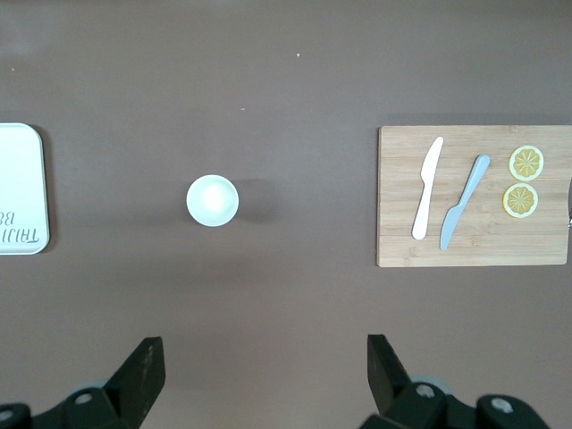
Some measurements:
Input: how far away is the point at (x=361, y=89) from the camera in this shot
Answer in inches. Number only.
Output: 22.6
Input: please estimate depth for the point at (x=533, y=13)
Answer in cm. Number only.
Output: 56.4
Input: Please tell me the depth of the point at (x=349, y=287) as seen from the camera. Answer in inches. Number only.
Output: 23.8
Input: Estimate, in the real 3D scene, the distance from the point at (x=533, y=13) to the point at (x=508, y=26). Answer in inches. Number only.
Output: 1.7
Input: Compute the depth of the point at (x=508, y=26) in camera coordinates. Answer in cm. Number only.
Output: 56.5
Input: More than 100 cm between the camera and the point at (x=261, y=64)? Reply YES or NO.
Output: NO
